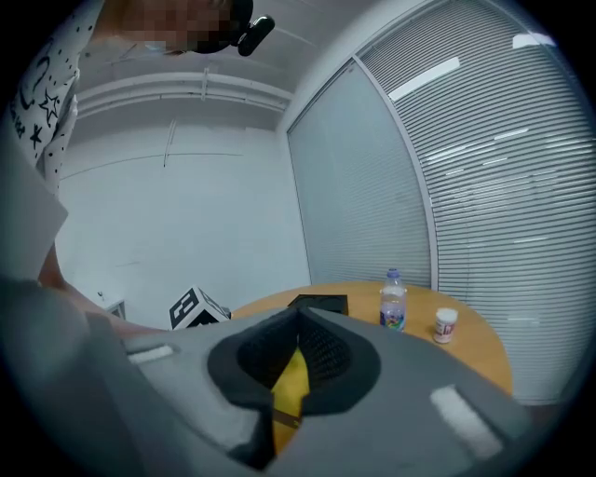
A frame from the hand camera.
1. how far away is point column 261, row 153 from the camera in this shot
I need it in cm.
160.7 cm from the camera.
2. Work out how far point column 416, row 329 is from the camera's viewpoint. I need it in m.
Roughly 0.302 m.
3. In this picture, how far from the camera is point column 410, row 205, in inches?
Roughly 24.4 in.
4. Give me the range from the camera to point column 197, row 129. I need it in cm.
Roughly 121.4 cm from the viewpoint.
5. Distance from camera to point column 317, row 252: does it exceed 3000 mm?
No
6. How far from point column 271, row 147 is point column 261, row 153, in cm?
Straight line: 19.6 cm.
